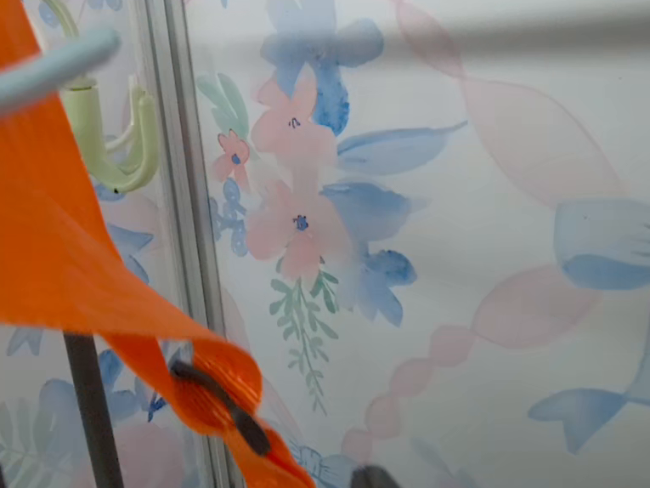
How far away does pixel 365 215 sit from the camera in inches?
18.47

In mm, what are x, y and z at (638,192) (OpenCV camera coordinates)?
(161, -29, 355)

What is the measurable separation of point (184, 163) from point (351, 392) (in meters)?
0.252

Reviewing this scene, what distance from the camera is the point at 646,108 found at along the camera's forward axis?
0.339 m

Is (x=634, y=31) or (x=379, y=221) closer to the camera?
(x=634, y=31)

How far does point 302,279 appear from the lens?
1.751 feet

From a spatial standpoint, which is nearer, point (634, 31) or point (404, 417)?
point (634, 31)

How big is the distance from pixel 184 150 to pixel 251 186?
80mm

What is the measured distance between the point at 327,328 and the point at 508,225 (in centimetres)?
19.2

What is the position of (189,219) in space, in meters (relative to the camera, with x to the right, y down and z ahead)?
(-0.143, -0.023, 0.575)

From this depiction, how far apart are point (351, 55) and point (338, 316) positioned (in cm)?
21.0

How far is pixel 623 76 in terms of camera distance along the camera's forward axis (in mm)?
339

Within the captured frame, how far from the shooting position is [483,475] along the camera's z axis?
1.570ft

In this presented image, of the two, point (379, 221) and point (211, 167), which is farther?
point (211, 167)

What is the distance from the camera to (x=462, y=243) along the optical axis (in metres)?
0.428

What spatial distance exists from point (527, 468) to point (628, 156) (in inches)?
8.39

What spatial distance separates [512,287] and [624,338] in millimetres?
62

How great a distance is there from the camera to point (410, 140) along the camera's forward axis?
1.392 ft

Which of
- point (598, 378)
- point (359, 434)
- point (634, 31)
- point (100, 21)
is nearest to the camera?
point (634, 31)

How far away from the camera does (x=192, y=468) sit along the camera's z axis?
67.6 cm

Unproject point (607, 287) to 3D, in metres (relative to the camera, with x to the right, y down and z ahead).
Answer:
(0.154, 0.020, 0.381)

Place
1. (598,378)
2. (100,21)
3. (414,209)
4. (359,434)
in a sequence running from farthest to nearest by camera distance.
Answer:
(359,434) > (100,21) > (414,209) > (598,378)

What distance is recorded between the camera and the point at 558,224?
38.6cm
